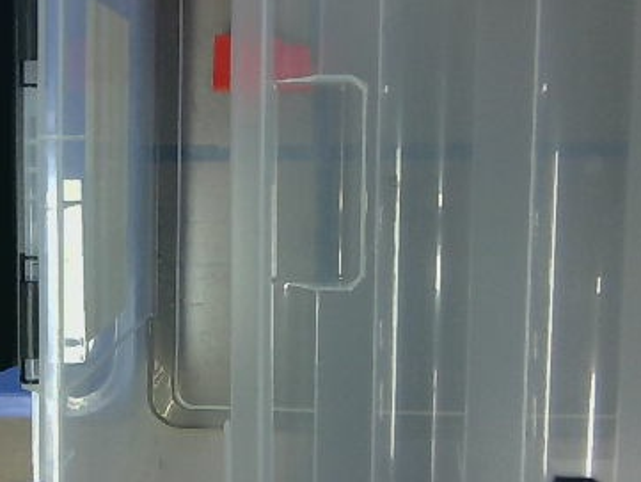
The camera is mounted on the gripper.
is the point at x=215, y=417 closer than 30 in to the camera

yes

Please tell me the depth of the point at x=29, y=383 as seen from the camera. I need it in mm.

It's about 327 mm away.

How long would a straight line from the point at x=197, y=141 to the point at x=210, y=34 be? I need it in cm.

Just about 6.3 cm.

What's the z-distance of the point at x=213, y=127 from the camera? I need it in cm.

Somewhere near 48.3 cm.

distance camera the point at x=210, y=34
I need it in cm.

47.6 cm.

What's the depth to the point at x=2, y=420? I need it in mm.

The point at x=2, y=420 sits about 495 mm away.

